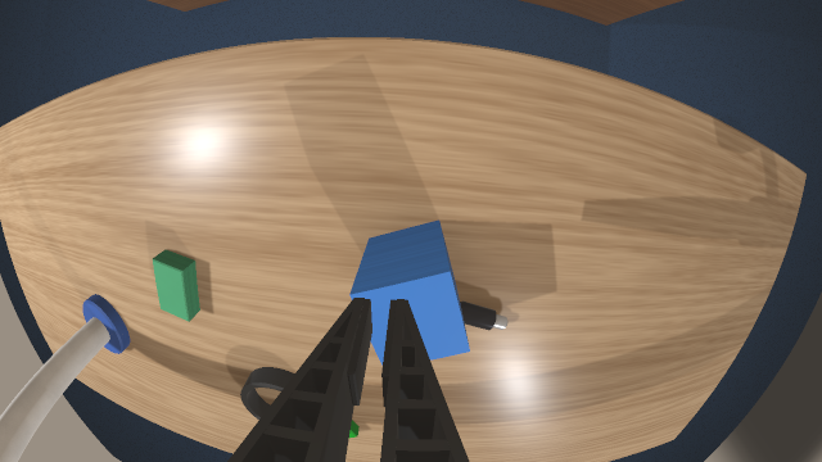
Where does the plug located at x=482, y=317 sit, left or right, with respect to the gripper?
right
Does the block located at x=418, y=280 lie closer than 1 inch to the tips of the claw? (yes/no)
No
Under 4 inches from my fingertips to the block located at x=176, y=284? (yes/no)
No
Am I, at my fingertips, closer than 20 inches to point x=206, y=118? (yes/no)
Yes
